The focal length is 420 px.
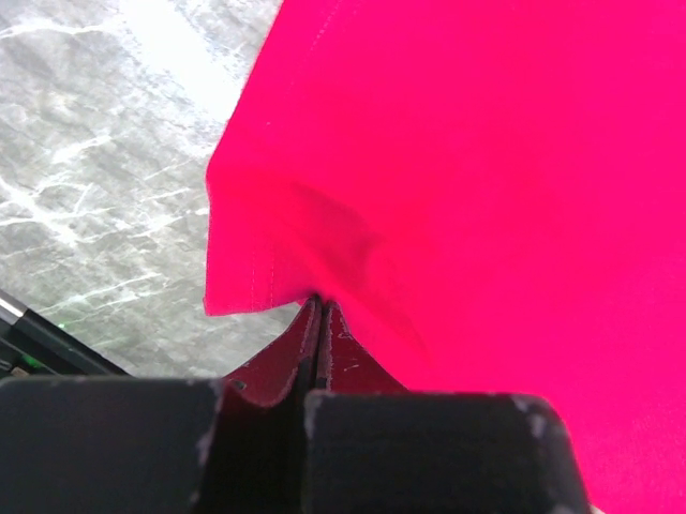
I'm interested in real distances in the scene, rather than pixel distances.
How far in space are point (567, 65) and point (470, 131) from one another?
42 mm

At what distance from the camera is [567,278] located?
21.2 centimetres

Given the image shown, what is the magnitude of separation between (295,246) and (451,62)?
0.10 m

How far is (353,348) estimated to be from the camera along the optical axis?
0.321 feet

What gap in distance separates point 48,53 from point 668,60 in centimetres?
23.3

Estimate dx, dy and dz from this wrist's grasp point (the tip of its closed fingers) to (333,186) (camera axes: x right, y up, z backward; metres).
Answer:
(0.003, 0.050, -0.037)

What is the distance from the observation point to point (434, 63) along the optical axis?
6.30 inches

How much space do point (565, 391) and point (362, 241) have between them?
16.1cm

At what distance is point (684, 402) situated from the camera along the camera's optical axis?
24.8 cm

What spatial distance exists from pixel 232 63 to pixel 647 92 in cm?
16.3

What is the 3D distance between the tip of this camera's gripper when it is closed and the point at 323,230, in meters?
0.05

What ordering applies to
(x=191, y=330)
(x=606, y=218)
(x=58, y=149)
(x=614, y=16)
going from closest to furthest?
1. (x=614, y=16)
2. (x=58, y=149)
3. (x=606, y=218)
4. (x=191, y=330)

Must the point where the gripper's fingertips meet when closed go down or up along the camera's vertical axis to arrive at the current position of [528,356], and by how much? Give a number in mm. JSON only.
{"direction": "down", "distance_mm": 37}

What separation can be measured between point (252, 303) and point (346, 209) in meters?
0.07

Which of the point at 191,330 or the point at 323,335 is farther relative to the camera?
the point at 191,330

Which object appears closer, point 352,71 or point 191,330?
point 352,71

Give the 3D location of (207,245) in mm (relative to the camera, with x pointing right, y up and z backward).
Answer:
(-63, 7, -197)

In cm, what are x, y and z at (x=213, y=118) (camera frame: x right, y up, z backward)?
(-5.2, 5.8, -17.0)

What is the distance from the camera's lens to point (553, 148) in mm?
178

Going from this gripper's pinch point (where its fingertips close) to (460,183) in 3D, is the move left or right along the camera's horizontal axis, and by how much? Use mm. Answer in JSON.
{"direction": "right", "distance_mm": 59}

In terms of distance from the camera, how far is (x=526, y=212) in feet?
0.63

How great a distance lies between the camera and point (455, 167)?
18.2cm

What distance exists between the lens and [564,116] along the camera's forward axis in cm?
17.0

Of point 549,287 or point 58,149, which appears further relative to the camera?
point 549,287

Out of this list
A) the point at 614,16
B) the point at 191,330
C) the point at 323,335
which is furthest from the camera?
the point at 191,330

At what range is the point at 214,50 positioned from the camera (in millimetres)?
158

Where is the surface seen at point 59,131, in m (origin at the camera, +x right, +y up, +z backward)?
(-0.116, 0.053, -0.170)
